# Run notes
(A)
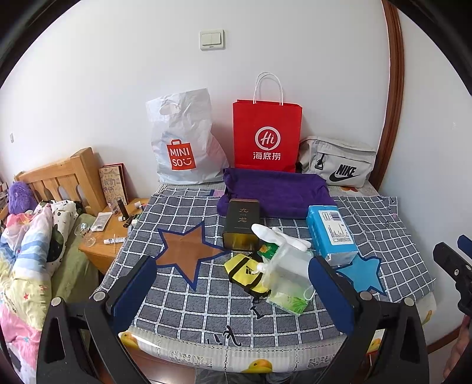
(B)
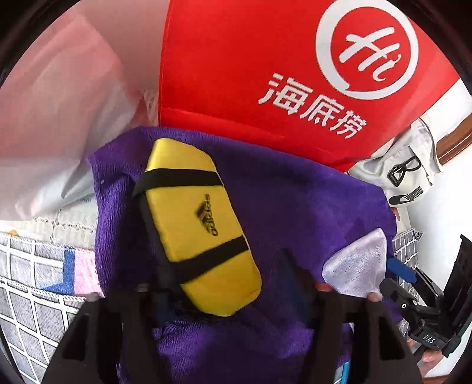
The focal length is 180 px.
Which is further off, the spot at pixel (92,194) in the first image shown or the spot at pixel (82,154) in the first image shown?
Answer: the spot at pixel (92,194) in the first image shown
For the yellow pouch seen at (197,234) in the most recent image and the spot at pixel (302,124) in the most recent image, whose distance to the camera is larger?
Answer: the spot at pixel (302,124) in the most recent image
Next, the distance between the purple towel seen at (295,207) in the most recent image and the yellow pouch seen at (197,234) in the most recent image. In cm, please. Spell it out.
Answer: eleven centimetres
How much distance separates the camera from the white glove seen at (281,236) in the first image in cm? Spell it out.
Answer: thirty-five centimetres
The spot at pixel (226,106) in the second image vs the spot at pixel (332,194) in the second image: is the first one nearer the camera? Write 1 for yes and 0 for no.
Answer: 1
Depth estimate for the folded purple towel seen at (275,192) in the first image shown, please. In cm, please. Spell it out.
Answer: fifty-nine centimetres
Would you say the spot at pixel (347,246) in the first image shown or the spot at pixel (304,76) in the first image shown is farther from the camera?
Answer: the spot at pixel (304,76) in the first image shown
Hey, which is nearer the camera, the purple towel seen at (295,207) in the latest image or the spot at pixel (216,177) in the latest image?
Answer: the spot at pixel (216,177) in the latest image
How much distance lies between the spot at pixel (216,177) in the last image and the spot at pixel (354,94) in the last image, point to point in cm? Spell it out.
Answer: twelve centimetres
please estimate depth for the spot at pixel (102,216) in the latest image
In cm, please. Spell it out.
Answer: nine centimetres
